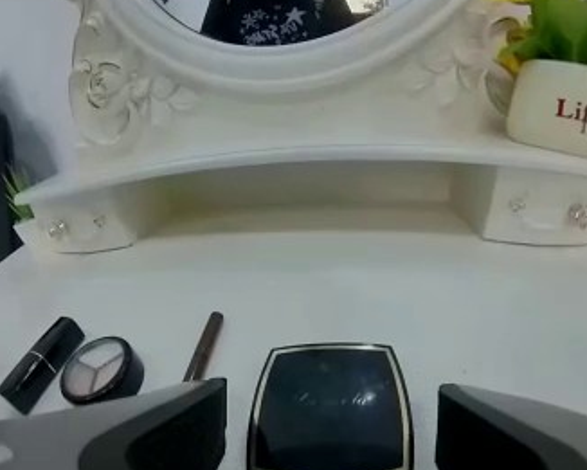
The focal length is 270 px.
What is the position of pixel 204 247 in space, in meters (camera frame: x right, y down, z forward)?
(-0.092, 0.012, 0.279)

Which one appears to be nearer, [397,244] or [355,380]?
[355,380]

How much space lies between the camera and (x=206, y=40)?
27.4cm

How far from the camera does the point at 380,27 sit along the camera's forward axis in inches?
9.23

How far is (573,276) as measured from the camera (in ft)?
0.514

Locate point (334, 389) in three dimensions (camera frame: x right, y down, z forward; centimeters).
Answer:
(1.6, 6.4, 10.2)

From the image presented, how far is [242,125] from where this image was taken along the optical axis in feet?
1.062

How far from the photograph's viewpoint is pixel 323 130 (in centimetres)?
30.7

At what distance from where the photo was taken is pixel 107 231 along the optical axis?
292 millimetres

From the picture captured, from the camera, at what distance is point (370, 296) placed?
18.4 cm

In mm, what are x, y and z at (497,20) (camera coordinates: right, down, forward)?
(203, -233, 198)

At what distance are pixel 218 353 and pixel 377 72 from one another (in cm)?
30.2

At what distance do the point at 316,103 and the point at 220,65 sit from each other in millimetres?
116

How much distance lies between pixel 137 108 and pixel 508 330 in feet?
1.510

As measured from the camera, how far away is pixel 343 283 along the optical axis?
0.200 meters

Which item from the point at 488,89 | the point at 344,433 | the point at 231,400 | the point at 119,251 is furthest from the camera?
the point at 119,251

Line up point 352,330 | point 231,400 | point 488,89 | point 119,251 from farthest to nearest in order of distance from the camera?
1. point 119,251
2. point 488,89
3. point 352,330
4. point 231,400

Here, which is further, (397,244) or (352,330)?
(397,244)

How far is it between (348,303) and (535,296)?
14.2 centimetres

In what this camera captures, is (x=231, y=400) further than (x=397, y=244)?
No

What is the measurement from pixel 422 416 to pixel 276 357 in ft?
0.253

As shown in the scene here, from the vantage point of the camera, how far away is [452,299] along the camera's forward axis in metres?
0.166

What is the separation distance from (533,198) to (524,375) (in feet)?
0.526
